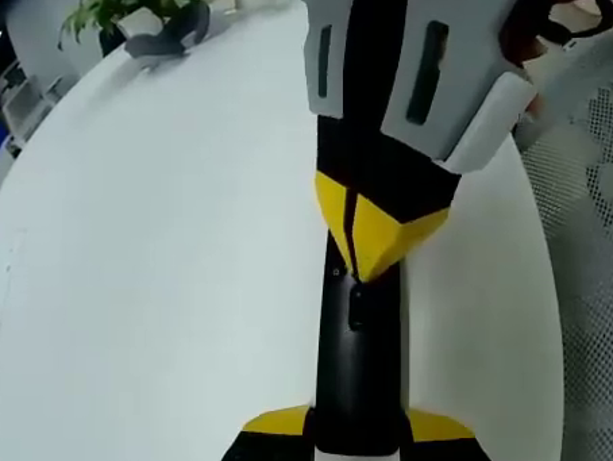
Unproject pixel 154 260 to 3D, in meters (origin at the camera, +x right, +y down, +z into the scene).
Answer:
(-0.108, 0.017, 0.180)

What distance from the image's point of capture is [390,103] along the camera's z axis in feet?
0.235

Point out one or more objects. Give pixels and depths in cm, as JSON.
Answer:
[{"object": "slim black remote control", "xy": [353, 352], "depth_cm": 11.9}, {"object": "white table", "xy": [157, 298], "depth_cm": 16.5}]

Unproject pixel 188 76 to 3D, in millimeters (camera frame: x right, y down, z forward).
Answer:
(-174, -217, 336)

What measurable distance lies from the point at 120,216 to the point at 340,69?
217 millimetres

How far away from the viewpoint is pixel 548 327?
0.112 m

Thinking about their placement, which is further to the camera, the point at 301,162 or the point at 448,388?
the point at 301,162

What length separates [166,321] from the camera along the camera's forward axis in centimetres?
15.5

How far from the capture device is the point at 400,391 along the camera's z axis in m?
0.107

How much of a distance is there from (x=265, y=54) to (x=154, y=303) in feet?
1.051

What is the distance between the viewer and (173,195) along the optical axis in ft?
0.684

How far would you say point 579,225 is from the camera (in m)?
0.136

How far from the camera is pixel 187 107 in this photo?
0.924 feet

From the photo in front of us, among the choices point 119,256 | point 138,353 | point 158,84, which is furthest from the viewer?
point 158,84

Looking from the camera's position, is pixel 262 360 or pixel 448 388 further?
pixel 262 360

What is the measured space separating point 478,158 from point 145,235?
21.3 cm

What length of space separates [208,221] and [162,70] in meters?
0.376

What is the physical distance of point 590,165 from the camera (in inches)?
5.13
